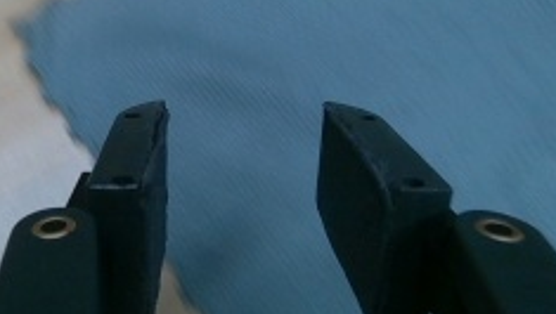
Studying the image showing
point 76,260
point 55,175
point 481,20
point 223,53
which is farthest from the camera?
point 481,20

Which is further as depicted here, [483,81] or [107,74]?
[483,81]

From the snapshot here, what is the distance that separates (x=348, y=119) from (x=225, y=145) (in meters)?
0.057

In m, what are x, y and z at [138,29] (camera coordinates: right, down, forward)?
(-0.044, -0.040, 0.155)

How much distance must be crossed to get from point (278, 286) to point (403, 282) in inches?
2.30

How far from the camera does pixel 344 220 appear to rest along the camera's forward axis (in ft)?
0.304

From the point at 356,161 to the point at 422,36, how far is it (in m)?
0.103

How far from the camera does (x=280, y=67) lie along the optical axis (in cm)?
16.0

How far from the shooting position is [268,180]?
5.69 inches

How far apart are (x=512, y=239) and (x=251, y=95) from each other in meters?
0.094

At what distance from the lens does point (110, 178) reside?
2.86 inches

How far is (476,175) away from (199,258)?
8.3 centimetres

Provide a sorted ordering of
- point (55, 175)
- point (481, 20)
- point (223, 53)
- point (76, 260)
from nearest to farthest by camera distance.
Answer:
point (76, 260) → point (55, 175) → point (223, 53) → point (481, 20)

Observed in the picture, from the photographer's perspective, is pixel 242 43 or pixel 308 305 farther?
pixel 242 43

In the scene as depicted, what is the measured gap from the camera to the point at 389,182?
3.05 inches

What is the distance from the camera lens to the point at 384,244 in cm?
7.8

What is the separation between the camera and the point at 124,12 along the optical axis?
0.157 m

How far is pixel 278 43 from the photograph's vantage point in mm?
163

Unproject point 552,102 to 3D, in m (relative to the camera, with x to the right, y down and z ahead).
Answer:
(0.084, -0.018, 0.175)

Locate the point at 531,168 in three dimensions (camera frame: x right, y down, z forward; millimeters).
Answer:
(72, 3, 163)

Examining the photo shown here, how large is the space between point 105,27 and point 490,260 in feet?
0.420

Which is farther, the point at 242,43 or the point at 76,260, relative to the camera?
the point at 242,43

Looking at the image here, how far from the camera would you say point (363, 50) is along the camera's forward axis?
16.9 centimetres
